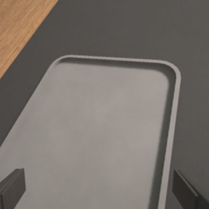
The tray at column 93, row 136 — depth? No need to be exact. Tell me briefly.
The depth is 19 cm.
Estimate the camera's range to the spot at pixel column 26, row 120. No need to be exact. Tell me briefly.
Approximately 22 cm.
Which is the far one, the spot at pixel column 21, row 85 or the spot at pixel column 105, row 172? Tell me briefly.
The spot at pixel column 21, row 85, I'd say.
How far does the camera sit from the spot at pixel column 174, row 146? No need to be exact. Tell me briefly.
The depth is 17 cm.
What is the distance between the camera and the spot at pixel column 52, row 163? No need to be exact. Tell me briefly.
It's roughly 18 cm from the lens.
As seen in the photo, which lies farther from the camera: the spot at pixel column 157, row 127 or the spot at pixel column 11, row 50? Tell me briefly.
The spot at pixel column 11, row 50 is the more distant one.
